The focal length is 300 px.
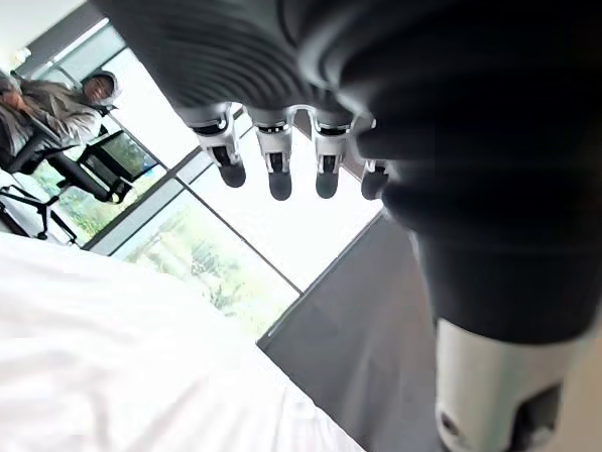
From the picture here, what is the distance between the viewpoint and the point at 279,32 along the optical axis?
0.205 ft

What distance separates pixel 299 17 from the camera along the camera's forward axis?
56mm

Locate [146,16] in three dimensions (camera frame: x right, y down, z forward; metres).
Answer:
(-0.033, -0.045, 0.068)

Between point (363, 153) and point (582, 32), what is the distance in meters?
0.038

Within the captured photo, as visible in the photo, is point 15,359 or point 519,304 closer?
point 519,304

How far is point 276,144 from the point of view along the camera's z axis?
164mm

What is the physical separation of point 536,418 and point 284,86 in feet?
0.296

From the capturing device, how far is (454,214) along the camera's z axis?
2.00 inches

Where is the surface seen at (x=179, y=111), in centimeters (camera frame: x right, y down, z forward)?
(-3.9, -3.7, 10.4)

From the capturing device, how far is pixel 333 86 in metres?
0.065

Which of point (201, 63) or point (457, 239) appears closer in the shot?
point (457, 239)

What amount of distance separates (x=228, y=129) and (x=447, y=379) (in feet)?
0.378

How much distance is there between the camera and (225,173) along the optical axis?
0.163m

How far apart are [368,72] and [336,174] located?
0.370 ft

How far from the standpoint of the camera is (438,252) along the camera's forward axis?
0.182ft

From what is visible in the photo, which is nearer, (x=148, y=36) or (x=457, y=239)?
(x=457, y=239)

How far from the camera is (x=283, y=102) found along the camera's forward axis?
0.296ft

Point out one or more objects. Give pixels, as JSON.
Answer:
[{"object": "person", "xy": [58, 108]}]
